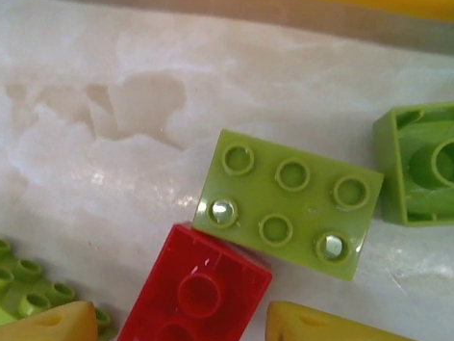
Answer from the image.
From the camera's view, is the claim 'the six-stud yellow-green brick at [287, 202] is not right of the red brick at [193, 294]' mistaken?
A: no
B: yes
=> B
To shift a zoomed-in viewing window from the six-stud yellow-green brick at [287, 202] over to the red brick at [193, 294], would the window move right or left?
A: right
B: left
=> B
